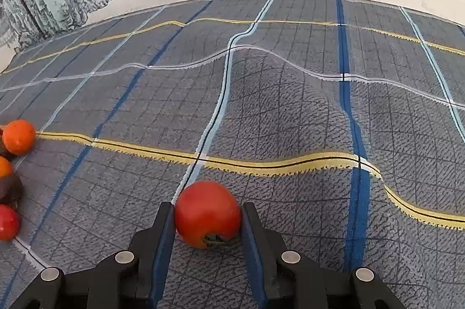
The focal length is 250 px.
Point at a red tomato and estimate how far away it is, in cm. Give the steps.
Location: (208, 212)
Endpoints: (174, 221), (238, 205)
Size in pixels = √((238 − 174)² + (221 − 205)²) = 66 px
Actual size ≈ 2.8 cm
Distance from the camera = focal length × actual size / size in pixels = 250 × 2.8 / 66 = 10.6 cm
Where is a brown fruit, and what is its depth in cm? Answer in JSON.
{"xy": [5, 190], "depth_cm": 16.5}
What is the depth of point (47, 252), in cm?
14.1
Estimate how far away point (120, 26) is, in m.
0.424
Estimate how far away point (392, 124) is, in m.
0.135
